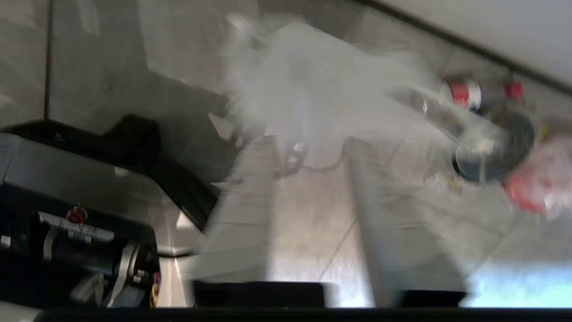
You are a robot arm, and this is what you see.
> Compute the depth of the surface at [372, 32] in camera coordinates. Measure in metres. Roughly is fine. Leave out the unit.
0.60
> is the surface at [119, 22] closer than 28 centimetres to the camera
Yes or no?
No.
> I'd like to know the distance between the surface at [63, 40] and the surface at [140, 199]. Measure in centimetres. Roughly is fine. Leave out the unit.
43
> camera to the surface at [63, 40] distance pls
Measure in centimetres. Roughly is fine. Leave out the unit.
62
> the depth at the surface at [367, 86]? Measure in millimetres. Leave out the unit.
638
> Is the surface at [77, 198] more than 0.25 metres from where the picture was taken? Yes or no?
Yes.
